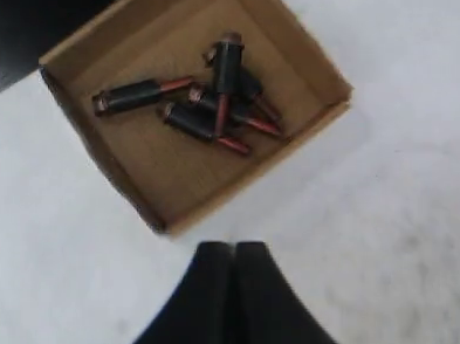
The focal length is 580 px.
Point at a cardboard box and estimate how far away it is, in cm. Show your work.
Position in the image: (153, 34)
Edges: (94, 159), (291, 12)
Size in the image = √((291 - 94)² + (159 - 12)²) = 246 px
Real size ≈ 16.3 cm
Distance = focal length × real size / size in the image = 580 × 16.3 / 246 = 38.4 cm
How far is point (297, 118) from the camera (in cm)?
41.2
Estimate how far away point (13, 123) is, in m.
0.409
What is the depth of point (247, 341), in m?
0.090
